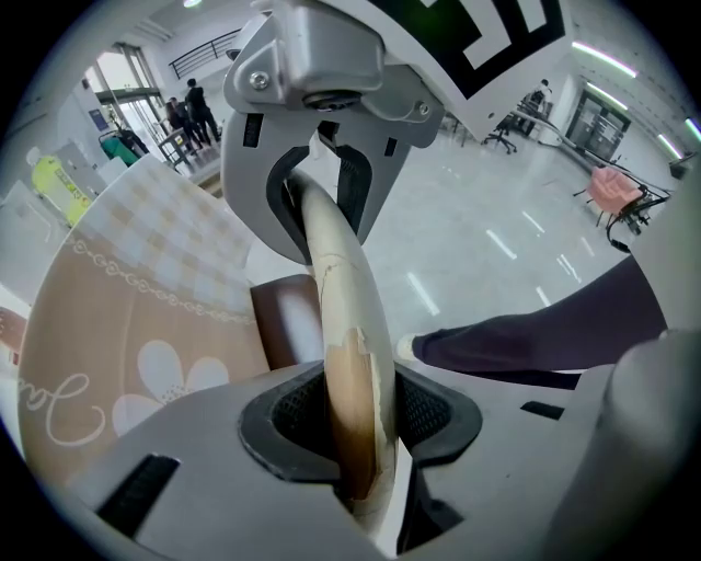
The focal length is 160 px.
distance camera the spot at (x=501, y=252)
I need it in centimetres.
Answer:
Roughly 83.1 centimetres.
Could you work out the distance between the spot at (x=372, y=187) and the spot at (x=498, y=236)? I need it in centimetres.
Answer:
Roughly 126.0 centimetres.
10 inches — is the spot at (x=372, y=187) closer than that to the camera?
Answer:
Yep.
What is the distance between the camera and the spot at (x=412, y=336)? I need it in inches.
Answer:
Roughly 27.1 inches.
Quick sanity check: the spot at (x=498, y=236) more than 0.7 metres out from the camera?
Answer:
Yep.
